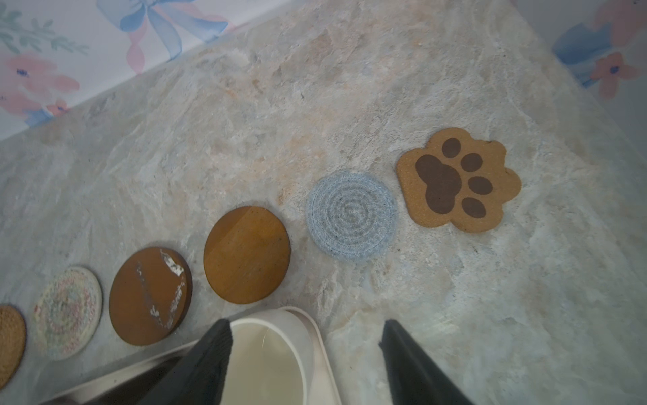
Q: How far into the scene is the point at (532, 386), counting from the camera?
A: 0.208 m
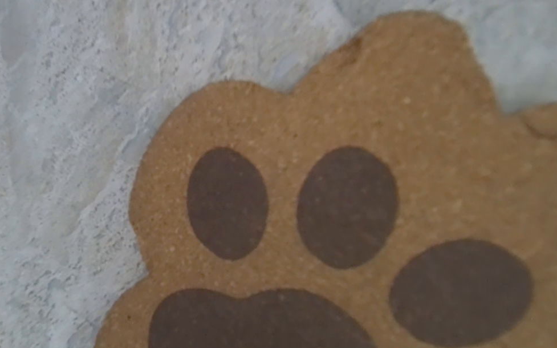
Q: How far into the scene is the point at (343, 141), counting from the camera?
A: 0.091 m
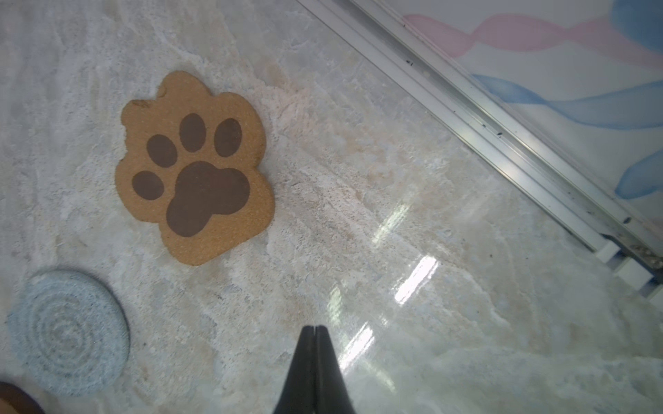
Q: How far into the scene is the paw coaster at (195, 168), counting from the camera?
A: 0.165 m
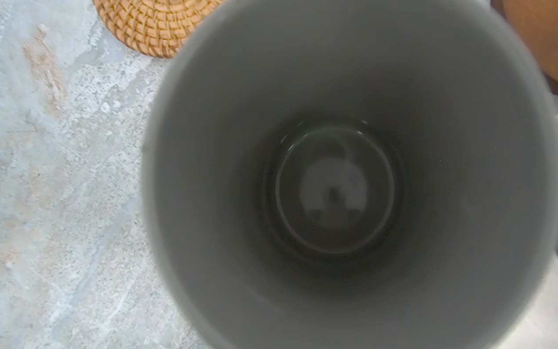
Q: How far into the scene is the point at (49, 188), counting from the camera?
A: 0.198 m
